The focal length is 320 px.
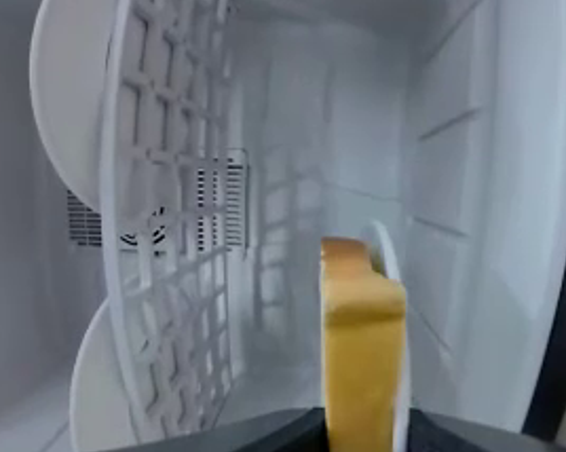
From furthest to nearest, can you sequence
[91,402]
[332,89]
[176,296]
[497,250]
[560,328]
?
1. [332,89]
2. [176,296]
3. [91,402]
4. [497,250]
5. [560,328]

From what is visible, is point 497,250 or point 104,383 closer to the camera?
point 497,250

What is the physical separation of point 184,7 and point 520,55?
0.181 meters

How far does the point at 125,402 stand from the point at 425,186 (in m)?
0.222

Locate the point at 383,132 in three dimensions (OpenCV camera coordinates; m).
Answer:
(0.087, -0.087, 0.275)

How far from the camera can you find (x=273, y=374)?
0.314 meters

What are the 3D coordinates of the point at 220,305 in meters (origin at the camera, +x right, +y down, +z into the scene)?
(-0.057, 0.069, 0.284)

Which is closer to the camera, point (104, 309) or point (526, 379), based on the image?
point (526, 379)

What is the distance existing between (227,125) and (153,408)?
0.712 feet

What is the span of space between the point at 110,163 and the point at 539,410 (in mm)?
204

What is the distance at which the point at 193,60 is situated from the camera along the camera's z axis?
0.201 m

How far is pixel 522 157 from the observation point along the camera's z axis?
9.5 centimetres

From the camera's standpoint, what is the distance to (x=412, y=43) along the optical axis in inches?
9.88

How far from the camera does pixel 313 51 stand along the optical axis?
27.9 centimetres

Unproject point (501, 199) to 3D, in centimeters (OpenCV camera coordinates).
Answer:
(8.6, -1.3, 10.8)

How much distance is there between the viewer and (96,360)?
0.468ft

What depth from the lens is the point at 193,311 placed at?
22.9 cm

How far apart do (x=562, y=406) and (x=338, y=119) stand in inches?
10.60

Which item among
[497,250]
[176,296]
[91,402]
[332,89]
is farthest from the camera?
[332,89]

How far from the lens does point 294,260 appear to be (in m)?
0.305

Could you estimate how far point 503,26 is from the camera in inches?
4.15

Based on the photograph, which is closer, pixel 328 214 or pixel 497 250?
pixel 497 250

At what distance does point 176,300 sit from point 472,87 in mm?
209
